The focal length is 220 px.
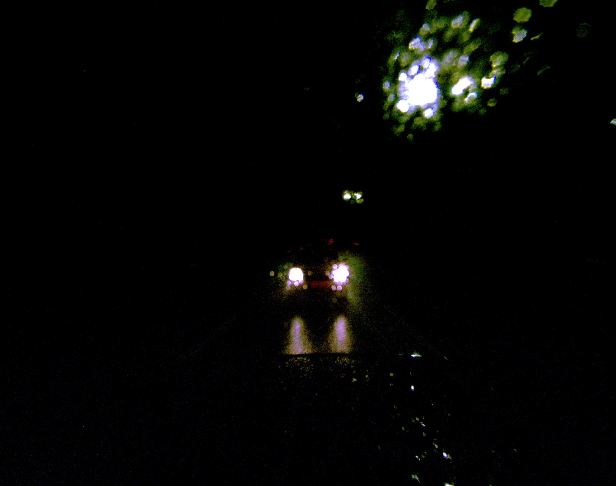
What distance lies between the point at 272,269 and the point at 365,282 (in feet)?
21.4

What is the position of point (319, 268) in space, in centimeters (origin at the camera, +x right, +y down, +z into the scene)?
(25, 56, 534)

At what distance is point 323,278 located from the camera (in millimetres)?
5479

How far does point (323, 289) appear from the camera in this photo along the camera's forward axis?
5366mm

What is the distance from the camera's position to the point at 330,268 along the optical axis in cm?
599

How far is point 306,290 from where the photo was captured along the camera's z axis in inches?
209

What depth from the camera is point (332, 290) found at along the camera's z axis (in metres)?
5.41

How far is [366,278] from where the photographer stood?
30.9 feet

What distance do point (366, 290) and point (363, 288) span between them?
0.29 meters

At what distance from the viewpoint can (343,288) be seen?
542 cm

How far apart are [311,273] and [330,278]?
56 cm

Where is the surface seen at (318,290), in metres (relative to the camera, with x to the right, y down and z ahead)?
(0.24, 1.11, 5.37)

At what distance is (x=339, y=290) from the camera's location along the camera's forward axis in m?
5.45

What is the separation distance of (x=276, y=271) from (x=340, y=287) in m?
7.45

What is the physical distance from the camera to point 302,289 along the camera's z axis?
5.58 metres

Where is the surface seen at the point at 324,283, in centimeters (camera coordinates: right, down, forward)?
(38, 94, 538)
